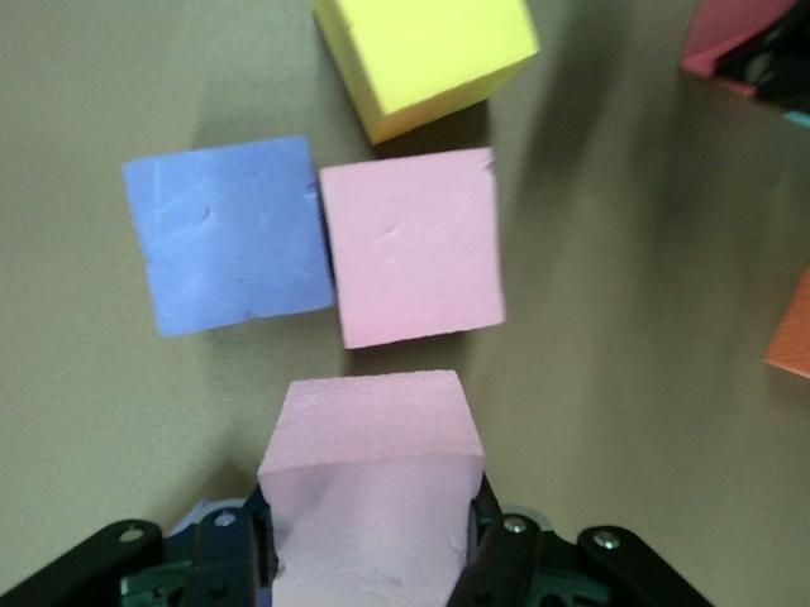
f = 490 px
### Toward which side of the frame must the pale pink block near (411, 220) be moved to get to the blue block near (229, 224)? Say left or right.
left

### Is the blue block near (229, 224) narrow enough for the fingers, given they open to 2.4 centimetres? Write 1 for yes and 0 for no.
0

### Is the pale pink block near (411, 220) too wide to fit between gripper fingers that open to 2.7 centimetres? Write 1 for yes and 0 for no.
1

